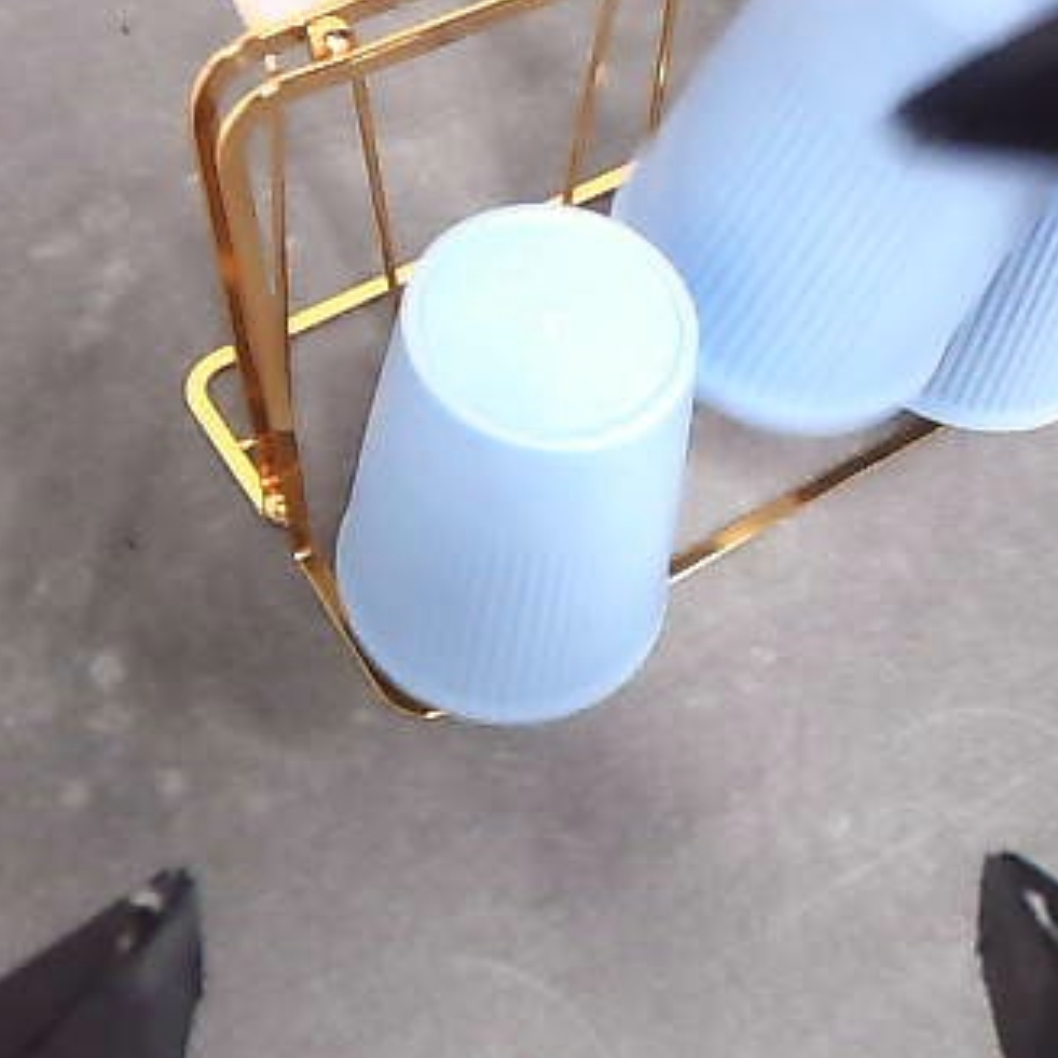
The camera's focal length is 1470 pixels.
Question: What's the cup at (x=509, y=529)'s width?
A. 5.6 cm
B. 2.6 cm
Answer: A.

